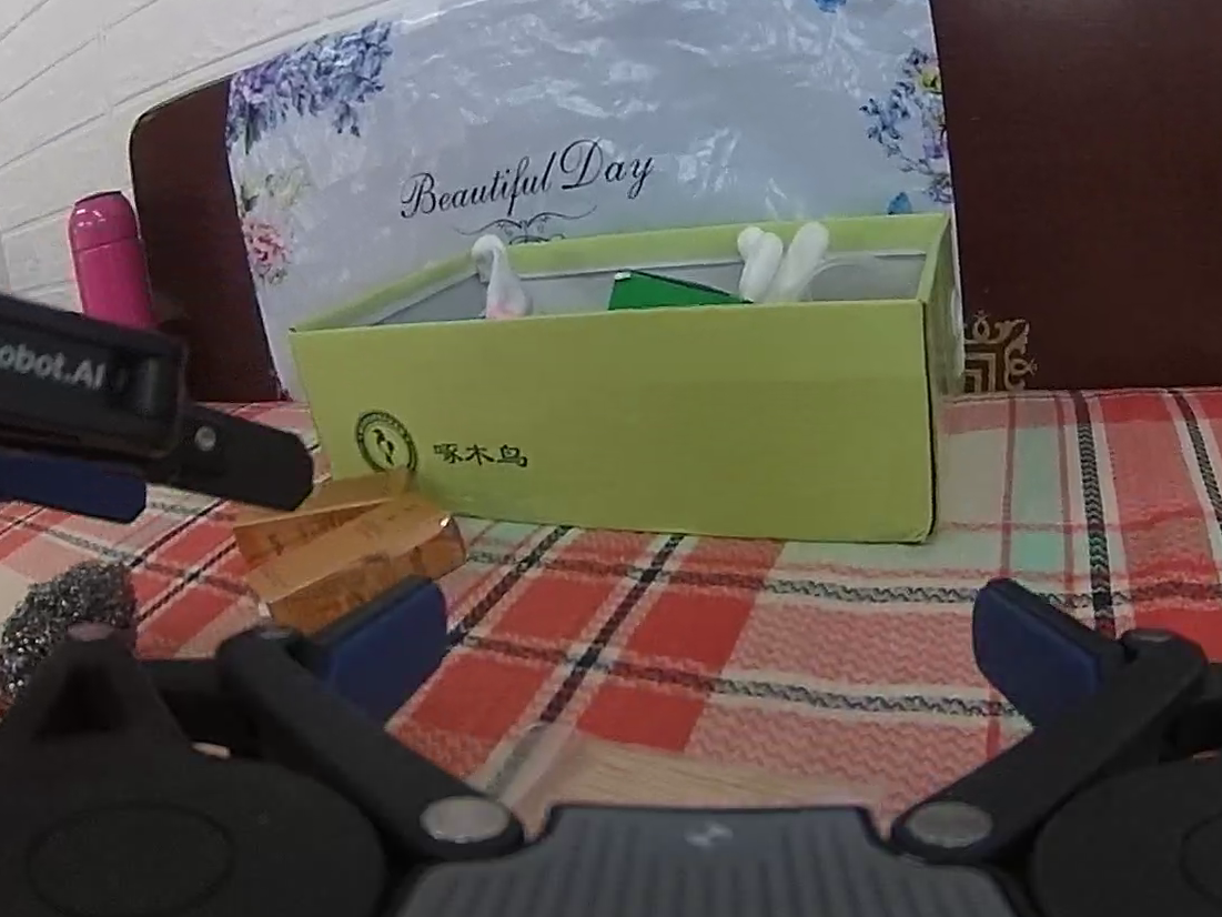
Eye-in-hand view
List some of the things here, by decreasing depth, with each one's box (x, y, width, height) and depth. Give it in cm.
- dark brown wooden headboard: [130, 80, 151, 323], 56.6 cm
- pink bottle: [68, 192, 88, 138], 53.2 cm
- small green box: [607, 270, 140, 40], 34.3 cm
- brown cardboard box: [232, 468, 182, 99], 31.1 cm
- small green box: [292, 214, 665, 328], 27.7 cm
- brown cardboard box: [249, 494, 216, 139], 26.3 cm

